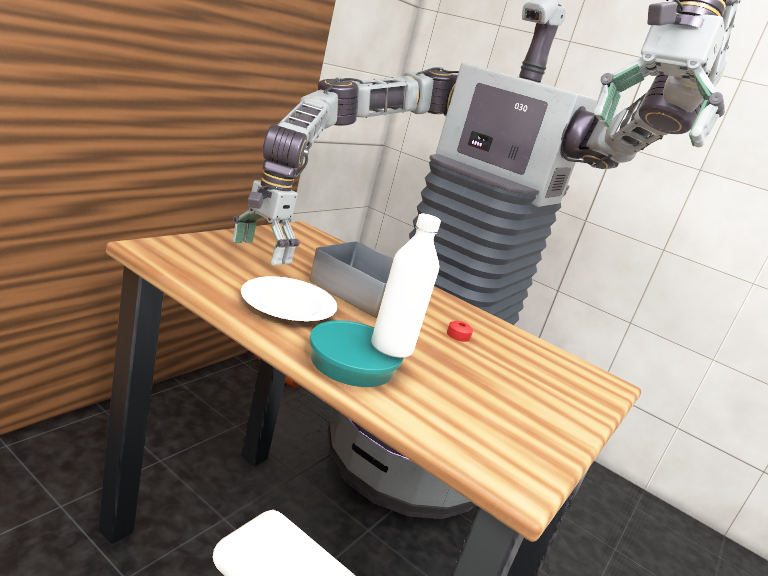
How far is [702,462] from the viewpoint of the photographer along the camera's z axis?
7.153ft

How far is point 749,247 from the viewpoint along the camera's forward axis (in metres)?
1.982

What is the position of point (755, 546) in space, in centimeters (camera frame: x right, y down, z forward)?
(133.9, 93.2, 212.5)

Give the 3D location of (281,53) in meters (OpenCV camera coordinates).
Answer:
(-0.342, -0.783, 1.969)

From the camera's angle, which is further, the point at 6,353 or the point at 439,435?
the point at 6,353

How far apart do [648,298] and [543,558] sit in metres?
1.202

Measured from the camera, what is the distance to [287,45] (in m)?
1.976

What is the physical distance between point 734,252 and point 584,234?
509 mm

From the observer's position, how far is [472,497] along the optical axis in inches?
31.67

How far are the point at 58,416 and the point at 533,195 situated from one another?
5.240 ft

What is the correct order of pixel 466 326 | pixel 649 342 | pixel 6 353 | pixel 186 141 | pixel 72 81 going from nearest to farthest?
pixel 466 326 → pixel 72 81 → pixel 6 353 → pixel 186 141 → pixel 649 342

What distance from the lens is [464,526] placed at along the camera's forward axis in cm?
187.9

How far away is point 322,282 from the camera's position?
127.6 centimetres

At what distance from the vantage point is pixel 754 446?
2.073m

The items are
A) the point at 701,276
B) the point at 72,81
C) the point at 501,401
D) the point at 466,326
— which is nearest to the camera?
the point at 501,401

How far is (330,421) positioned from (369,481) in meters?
0.442

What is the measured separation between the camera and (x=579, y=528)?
2011 millimetres

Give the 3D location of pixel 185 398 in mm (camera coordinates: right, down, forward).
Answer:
(-712, 397, 2116)

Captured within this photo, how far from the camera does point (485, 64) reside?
2.403 meters

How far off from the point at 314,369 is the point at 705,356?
171.2cm

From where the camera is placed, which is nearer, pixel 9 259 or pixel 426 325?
pixel 426 325

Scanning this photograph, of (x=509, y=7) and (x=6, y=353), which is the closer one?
(x=6, y=353)

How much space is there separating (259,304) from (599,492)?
1708mm
